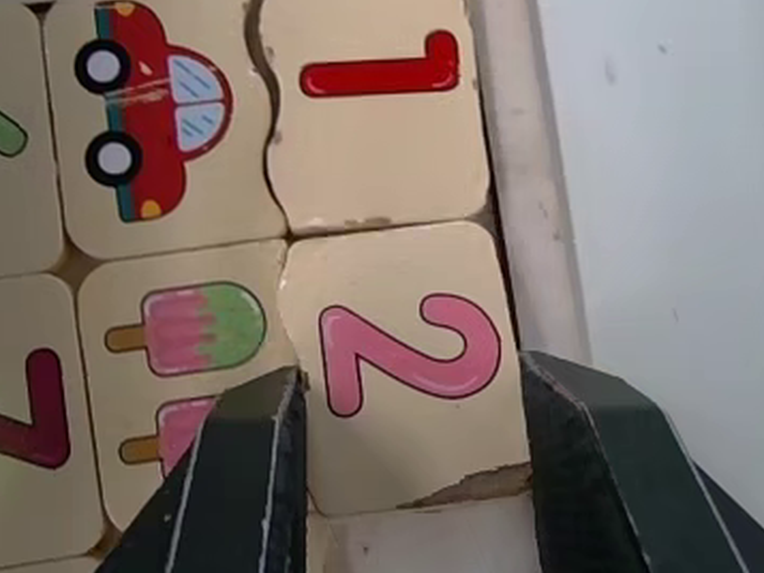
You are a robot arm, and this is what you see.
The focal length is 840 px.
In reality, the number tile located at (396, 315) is 2.6 centimeters wide.
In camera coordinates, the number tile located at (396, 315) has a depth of 10.5 centimeters.
